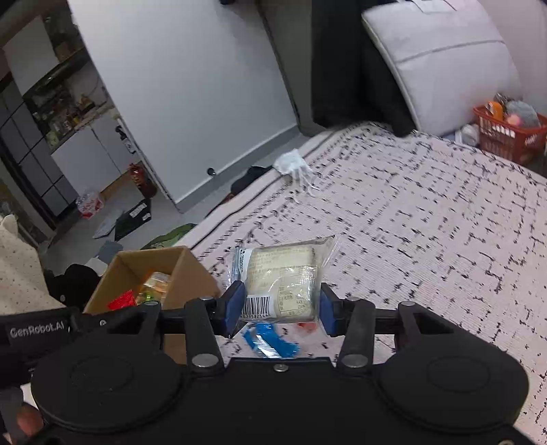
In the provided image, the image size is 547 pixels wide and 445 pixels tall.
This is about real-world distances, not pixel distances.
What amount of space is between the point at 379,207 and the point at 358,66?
0.939ft

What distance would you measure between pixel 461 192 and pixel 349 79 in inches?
11.59

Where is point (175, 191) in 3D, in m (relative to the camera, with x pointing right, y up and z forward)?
(-0.585, 0.185, 1.321)

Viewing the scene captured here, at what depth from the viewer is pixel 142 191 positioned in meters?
1.601

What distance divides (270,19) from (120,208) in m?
1.682

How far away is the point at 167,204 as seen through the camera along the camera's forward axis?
4.928 ft

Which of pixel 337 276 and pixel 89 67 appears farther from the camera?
pixel 89 67

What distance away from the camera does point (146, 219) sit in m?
1.445

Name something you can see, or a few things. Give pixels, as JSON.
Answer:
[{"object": "clear-wrapped pale cake", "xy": [280, 284]}]

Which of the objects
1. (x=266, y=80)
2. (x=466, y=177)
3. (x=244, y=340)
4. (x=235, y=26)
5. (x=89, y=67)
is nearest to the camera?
(x=244, y=340)

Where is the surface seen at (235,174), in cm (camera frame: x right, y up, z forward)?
(-26.8, 30.0, 145.7)

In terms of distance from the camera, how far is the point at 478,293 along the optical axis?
20.7 cm

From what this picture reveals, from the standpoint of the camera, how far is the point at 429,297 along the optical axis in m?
0.231

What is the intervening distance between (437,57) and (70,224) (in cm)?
305.2

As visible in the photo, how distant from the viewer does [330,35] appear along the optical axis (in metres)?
0.402

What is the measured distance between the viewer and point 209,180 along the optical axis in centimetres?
138.3

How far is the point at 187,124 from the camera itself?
1190 millimetres

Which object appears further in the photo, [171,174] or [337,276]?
[171,174]
